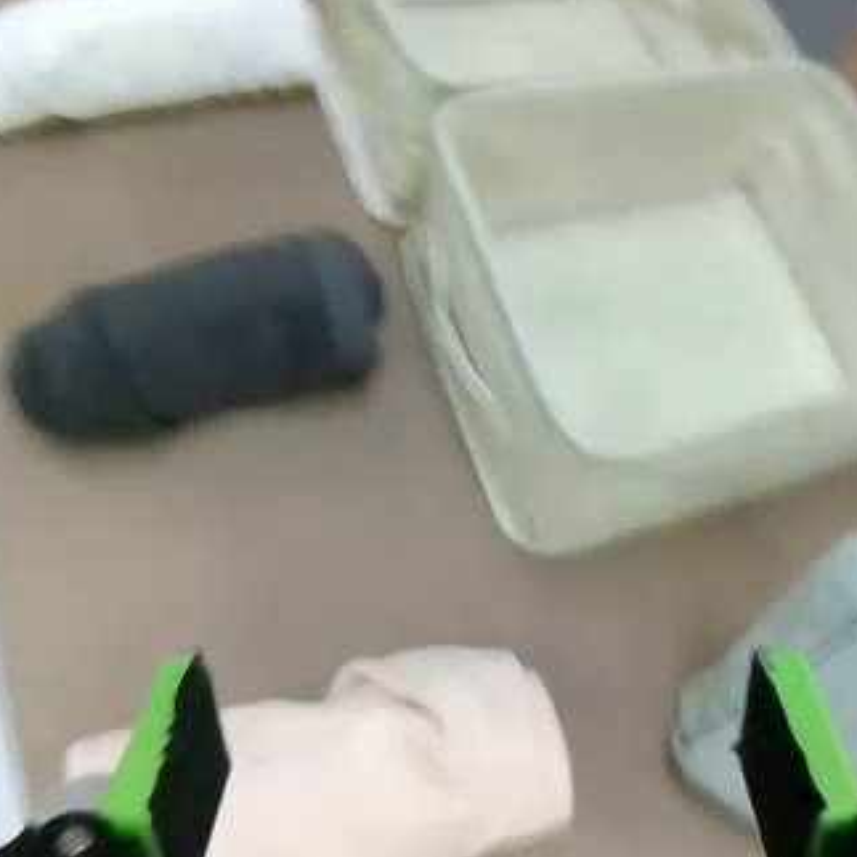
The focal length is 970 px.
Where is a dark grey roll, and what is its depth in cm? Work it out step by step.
Position in the image: (269, 322)
Opposite edges: (178, 263), (215, 412)
Span in the image = √((215 − 178)² + (412 − 263)²) = 154 px
True span ≈ 8.4 cm
Depth = focal length × true span ÷ span in the image = 970 × 8.4 ÷ 154 = 52.9 cm
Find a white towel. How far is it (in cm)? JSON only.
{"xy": [428, 765], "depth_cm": 41.2}
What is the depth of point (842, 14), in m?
2.323
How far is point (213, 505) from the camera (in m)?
0.518
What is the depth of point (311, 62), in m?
0.623
